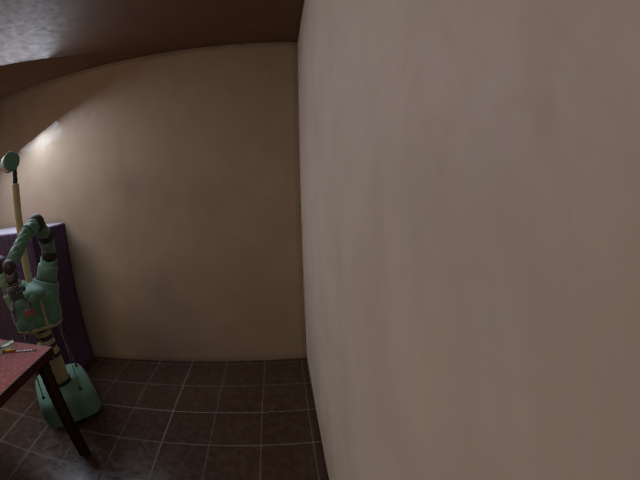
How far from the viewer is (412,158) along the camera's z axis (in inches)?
13.06

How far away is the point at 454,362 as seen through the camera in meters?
0.253

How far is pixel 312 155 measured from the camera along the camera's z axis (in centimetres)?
135.5

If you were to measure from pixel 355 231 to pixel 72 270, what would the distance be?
2620mm

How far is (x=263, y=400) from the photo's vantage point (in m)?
1.967

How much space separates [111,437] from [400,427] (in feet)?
6.504

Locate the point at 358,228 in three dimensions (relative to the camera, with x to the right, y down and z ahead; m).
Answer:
(0.072, -0.021, 0.600)

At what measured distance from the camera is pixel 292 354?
2497mm

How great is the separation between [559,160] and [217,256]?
2.312m

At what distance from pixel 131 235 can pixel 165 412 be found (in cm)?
130.2

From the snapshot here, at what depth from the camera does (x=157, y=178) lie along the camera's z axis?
6.893ft

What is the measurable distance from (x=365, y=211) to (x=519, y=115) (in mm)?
387

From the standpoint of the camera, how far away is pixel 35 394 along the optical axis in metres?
1.601

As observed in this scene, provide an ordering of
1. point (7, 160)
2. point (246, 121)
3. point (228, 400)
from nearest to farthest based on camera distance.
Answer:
point (7, 160)
point (228, 400)
point (246, 121)

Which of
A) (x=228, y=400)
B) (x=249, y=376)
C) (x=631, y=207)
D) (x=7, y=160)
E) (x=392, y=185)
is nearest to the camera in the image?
(x=631, y=207)

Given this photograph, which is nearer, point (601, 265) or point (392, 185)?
point (601, 265)

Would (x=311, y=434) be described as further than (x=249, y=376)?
No

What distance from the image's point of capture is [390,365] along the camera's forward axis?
0.431 metres

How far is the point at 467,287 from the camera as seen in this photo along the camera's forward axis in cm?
23.6

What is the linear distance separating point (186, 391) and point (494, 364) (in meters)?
2.331

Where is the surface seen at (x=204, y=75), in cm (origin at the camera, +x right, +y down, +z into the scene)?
(-82.4, -117.3, 199.8)

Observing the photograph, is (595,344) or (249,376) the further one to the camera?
(249,376)

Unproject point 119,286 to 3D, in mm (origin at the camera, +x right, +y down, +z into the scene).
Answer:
(-1595, 370, 2212)
